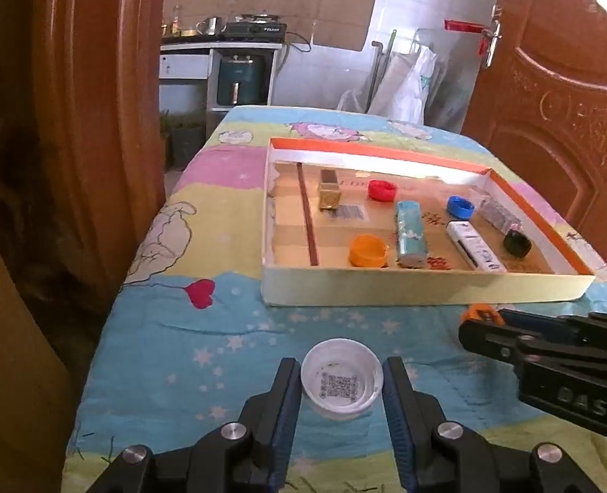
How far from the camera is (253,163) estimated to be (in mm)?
385

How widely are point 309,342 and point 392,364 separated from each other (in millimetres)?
86

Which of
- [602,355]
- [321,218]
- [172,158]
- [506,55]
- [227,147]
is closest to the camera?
[602,355]

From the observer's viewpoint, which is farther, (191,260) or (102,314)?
(191,260)

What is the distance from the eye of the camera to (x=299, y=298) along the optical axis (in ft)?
0.676

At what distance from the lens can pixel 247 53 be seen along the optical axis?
5.089 ft

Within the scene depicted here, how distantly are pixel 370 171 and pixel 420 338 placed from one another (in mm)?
252

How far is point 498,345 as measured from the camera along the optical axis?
0.143 meters

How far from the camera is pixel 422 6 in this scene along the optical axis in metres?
1.708

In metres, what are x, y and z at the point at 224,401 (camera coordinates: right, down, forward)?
(-0.042, 0.076, 0.152)

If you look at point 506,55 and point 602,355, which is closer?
point 602,355

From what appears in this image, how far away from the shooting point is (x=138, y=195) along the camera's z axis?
0.822 feet

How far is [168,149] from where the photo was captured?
1765mm

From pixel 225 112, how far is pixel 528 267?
1.747 metres

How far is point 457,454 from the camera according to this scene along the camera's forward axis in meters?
0.061

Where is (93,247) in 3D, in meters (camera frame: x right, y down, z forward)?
(-0.141, -0.003, 0.192)

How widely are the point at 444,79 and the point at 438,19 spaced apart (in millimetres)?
684
